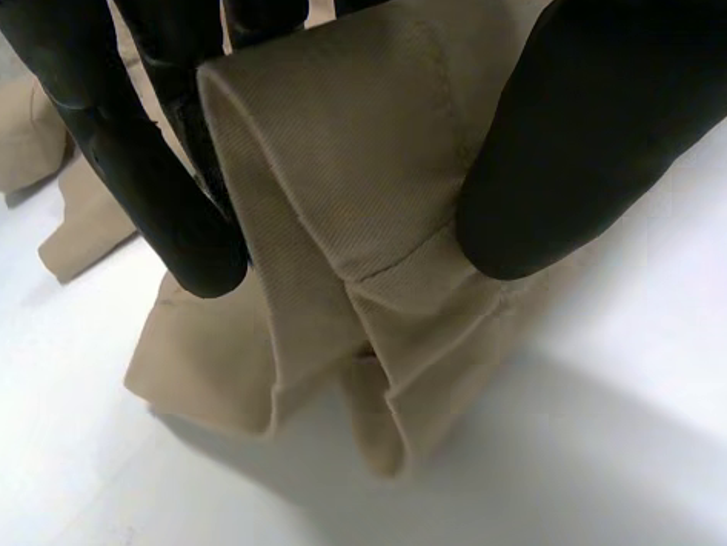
(1) distance from camera to point (580,425) (centimeters)?
Solution: 16.1 cm
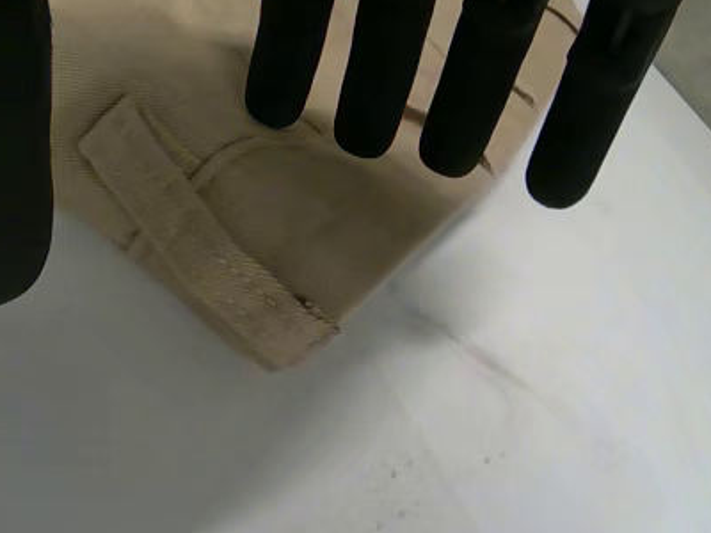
(2) distance from camera to point (310,425) (centimeters)?
Solution: 14.2 cm
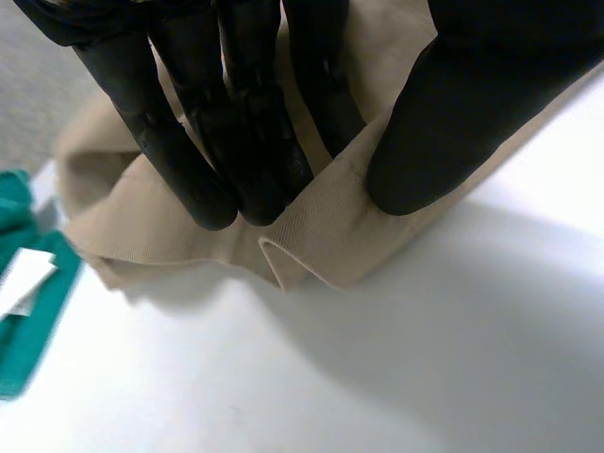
(3) distance from camera to point (462,297) (centimeters)?
Solution: 12.0 cm
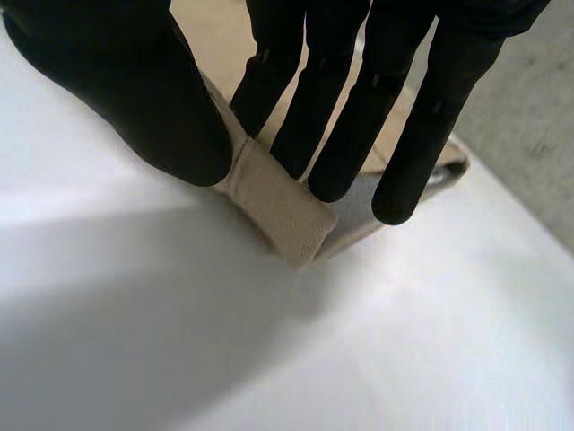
(4) distance from camera to point (501,131) (centimeters)?
Solution: 57.6 cm
